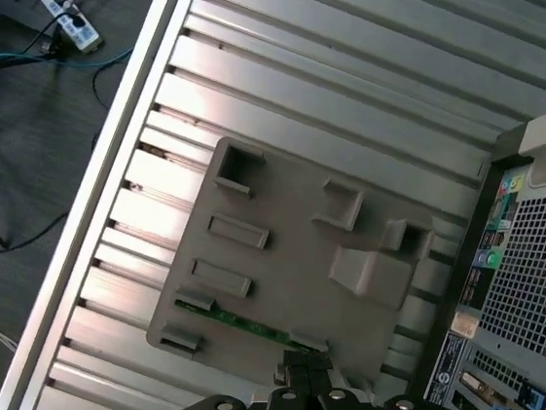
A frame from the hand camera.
1. Estimate the real-world distance between the grey holder tray at [293, 245] and pixel [350, 156].
A) 8.5 in
B) 37.4 in
C) 4.0 in
D) 17.8 in
C) 4.0 in
2. Judging from the image, how far is pixel [151, 159] from pixel [354, 152]?
A) 2.1 in
B) 4.0 in
C) 7.7 in
C) 7.7 in
3. The grey holder tray at [293, 245] is how far from the camera?
A) 28.9 in
B) 14.2 in
B) 14.2 in
4. Compute the depth of pixel [165, 131] in camera coordinates.
A) 27.3 in
B) 14.8 in
B) 14.8 in
